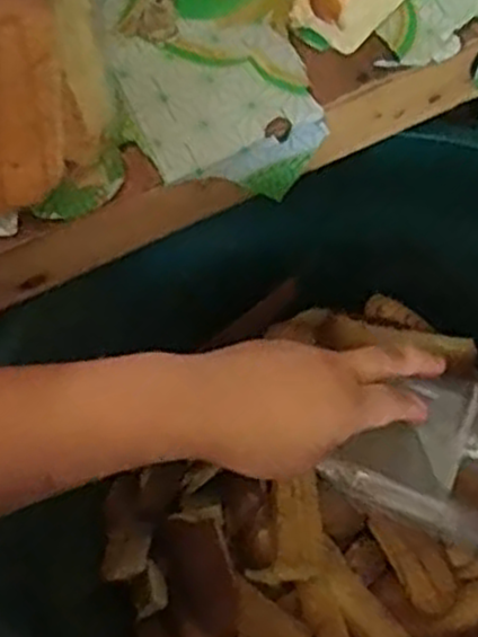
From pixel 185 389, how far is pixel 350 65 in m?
0.191

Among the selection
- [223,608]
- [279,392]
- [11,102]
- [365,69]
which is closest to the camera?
[11,102]

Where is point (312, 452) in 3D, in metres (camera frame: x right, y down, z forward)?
(0.034, 0.061, 0.397)

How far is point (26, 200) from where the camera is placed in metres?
0.408

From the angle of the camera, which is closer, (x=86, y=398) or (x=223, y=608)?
(x=86, y=398)

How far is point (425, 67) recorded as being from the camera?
1.475 feet

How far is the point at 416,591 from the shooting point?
2.182ft

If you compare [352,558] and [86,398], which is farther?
[352,558]

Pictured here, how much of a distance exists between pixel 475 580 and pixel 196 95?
1.523ft

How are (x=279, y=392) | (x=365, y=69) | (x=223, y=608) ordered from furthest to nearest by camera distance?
(x=223, y=608)
(x=365, y=69)
(x=279, y=392)

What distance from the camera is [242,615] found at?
680mm

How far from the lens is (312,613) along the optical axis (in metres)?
0.678

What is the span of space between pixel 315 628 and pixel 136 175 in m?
0.407

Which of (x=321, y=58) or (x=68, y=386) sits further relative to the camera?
(x=321, y=58)

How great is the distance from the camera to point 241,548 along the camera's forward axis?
703 mm

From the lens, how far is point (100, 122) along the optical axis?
419 mm

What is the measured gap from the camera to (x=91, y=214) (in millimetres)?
433

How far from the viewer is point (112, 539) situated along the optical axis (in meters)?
0.704

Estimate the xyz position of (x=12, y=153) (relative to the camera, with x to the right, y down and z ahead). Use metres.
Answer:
(-0.098, -0.071, 0.383)

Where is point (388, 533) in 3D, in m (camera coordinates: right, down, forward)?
(0.122, 0.175, 0.705)

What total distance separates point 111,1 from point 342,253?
0.306 m

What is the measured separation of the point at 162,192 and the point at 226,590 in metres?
0.360

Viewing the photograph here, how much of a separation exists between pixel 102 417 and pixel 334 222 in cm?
37.3
